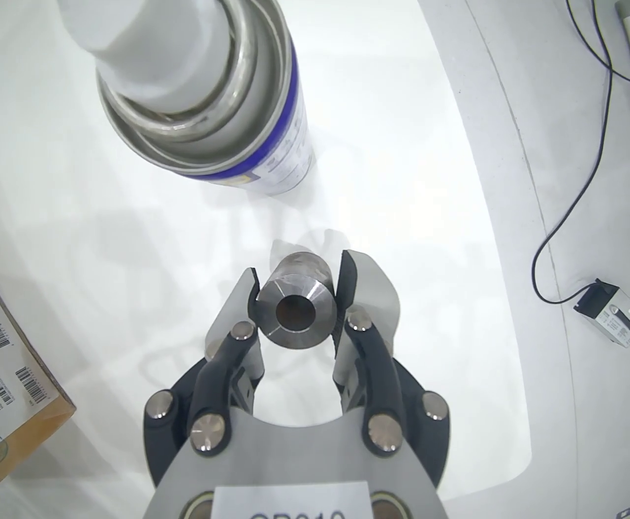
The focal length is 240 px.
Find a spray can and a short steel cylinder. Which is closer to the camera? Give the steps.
Spray can: pixel (206, 98), depth ≈ 4.1 cm
Short steel cylinder: pixel (297, 314), depth ≈ 10.3 cm
Comparison: 4.1 < 10.3
Closer to the camera: spray can
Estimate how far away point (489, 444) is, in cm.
18.6
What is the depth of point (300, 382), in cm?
18.0
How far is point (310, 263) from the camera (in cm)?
11.6
